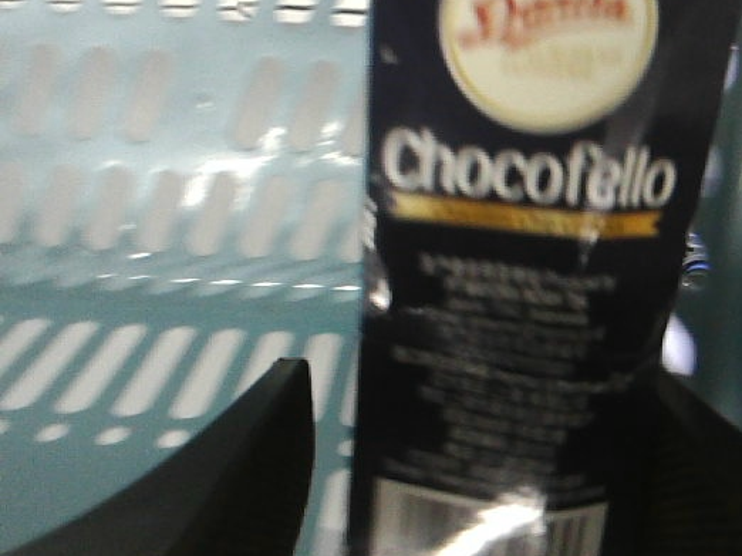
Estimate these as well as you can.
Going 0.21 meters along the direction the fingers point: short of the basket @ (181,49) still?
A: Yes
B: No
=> B: No
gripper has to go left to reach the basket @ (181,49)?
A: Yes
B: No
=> A: Yes
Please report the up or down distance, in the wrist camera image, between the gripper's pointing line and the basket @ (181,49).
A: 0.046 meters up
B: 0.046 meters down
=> A: 0.046 meters up
